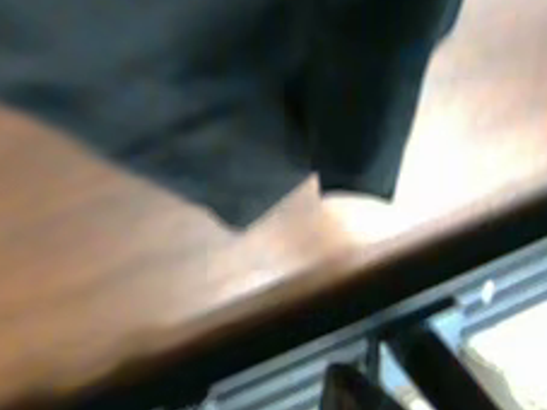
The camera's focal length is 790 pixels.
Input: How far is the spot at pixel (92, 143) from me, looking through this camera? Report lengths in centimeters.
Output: Estimated at 25.5 cm.
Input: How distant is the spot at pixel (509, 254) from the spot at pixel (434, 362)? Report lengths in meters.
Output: ~0.062 m
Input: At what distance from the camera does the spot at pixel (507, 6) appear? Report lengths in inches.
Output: Its depth is about 12.2 in.
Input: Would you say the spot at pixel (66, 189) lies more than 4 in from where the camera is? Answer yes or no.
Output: Yes
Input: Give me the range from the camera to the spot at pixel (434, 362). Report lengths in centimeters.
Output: Approximately 39.2 cm.
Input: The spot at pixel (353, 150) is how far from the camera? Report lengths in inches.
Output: Its depth is about 11.0 in.
